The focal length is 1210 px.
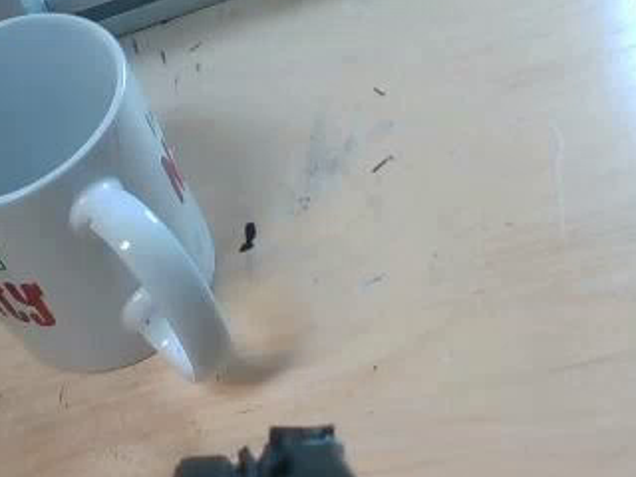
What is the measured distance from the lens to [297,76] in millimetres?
482

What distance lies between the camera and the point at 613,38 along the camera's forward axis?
45.4 cm

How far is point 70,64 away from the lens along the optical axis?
397 millimetres

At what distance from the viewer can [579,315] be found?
386 mm

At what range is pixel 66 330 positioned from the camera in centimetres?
39.4

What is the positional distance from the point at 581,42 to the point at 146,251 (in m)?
0.201

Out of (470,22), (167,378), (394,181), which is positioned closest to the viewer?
(167,378)

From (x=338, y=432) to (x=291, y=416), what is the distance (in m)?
0.017

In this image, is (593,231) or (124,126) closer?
(124,126)

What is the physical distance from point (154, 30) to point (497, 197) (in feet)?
0.594

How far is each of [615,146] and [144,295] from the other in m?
0.168

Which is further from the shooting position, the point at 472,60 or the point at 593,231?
the point at 472,60

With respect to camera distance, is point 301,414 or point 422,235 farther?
point 422,235

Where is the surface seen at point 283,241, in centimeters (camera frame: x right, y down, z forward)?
(-1.2, 0.1, 43.2)

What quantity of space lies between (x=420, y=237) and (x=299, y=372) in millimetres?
64

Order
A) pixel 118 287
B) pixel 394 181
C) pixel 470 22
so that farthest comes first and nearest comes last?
pixel 470 22 > pixel 394 181 > pixel 118 287

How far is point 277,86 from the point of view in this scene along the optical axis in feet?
1.578

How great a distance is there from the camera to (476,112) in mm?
448

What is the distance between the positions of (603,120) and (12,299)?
0.692 ft

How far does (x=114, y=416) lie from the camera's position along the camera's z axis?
1.323 ft

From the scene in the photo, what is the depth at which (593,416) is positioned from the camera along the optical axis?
364mm

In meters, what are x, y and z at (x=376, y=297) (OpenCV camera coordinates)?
(0.020, 0.020, 0.408)

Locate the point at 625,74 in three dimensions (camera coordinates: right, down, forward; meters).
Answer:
(0.108, -0.058, 0.443)
